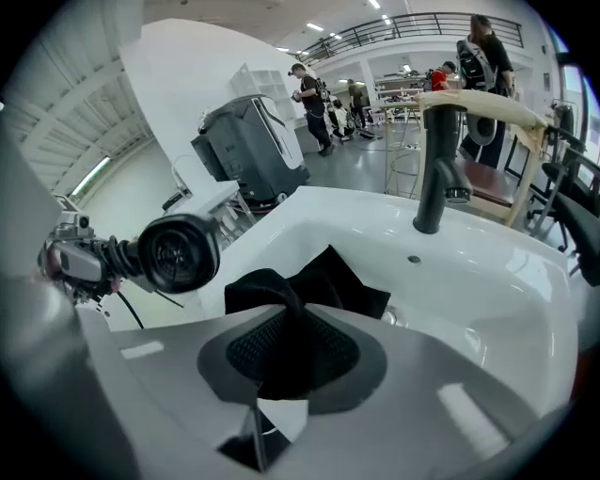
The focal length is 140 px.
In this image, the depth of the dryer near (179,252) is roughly 0.10 meters.
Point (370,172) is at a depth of 1.48 meters.
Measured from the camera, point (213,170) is 1.47 meters away.
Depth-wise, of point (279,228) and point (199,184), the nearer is point (279,228).
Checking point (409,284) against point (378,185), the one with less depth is point (409,284).
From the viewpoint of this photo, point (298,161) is 1.44 meters away.
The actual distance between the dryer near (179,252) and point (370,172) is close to 1.84 meters.
